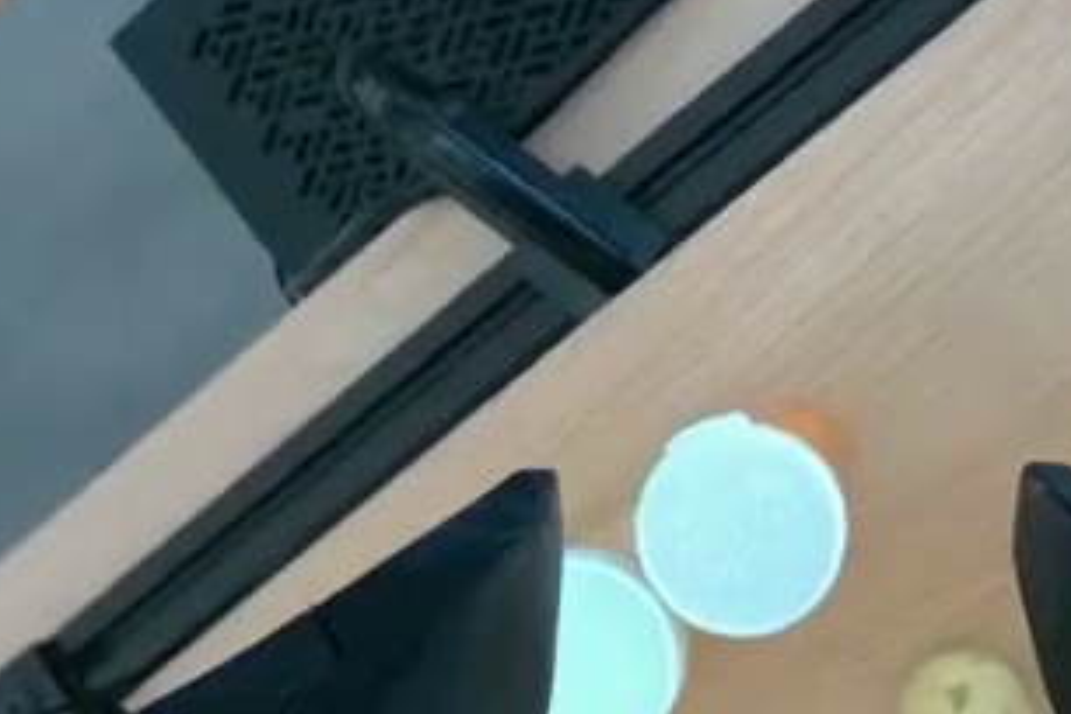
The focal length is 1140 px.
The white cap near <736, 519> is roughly 26 mm across.
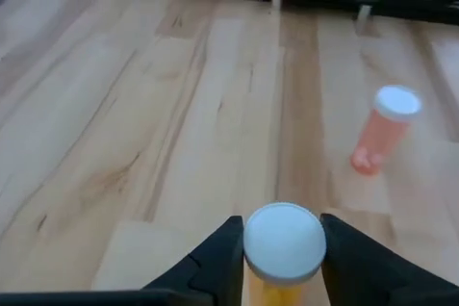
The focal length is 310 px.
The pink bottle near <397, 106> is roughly 23 mm across.
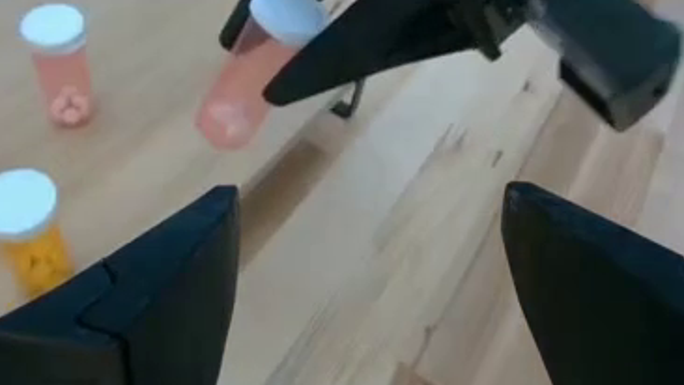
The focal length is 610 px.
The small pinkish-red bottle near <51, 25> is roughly 22 mm across.
